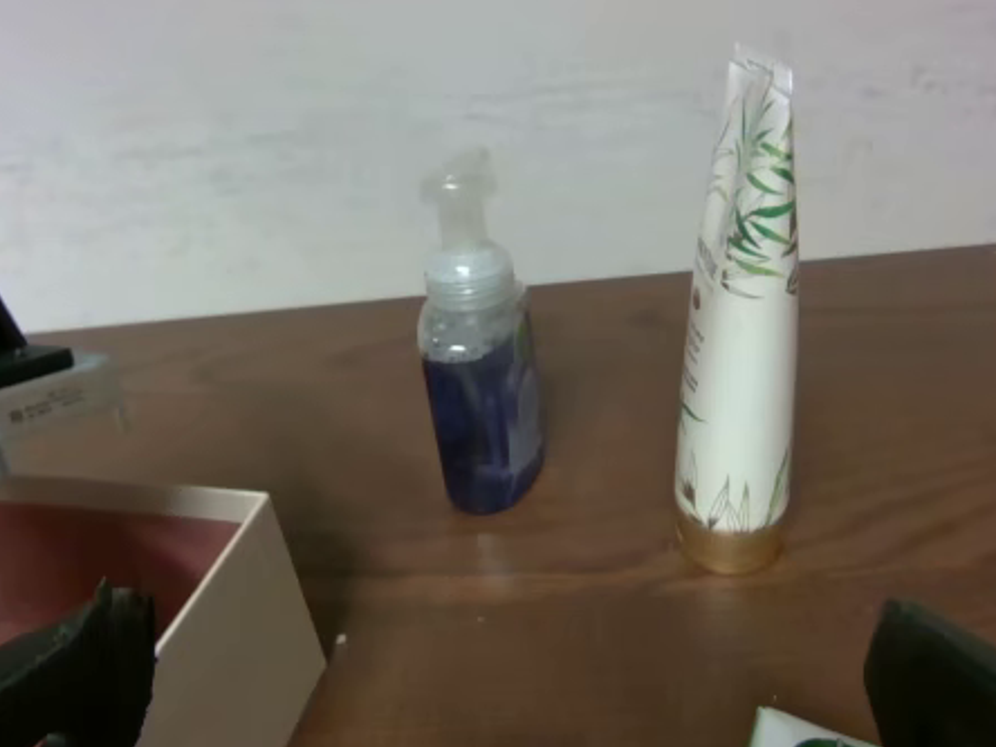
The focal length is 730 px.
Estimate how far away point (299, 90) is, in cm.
51.7
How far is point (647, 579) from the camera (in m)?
0.323
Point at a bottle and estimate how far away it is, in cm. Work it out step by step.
Pixel: (476, 335)
Edge pixels: (418, 339), (531, 325)
Span in the image = √((531 − 418)² + (339 − 325)²) = 114 px
Actual span ≈ 5.6 cm
Distance from the camera = focal length × actual span / span in the image = 730 × 5.6 / 114 = 35.9 cm
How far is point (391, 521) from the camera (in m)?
0.375
